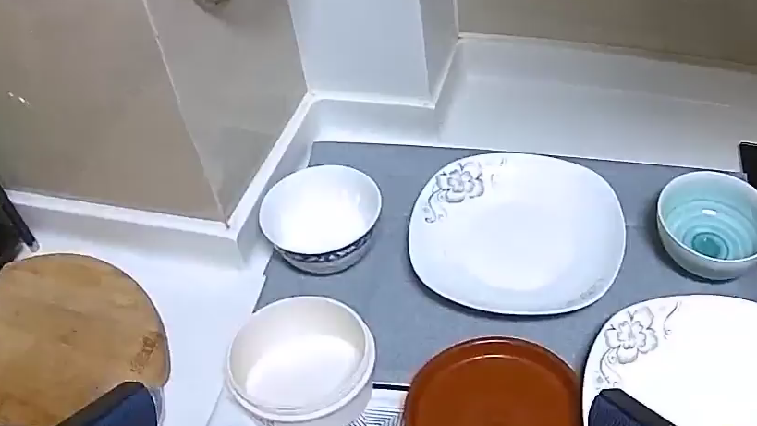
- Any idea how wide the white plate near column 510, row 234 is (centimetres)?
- 21 centimetres.
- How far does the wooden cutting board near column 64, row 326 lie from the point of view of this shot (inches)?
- 26 inches.
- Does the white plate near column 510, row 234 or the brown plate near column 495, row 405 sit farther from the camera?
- The white plate.
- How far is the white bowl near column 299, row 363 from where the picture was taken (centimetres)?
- 60 centimetres.
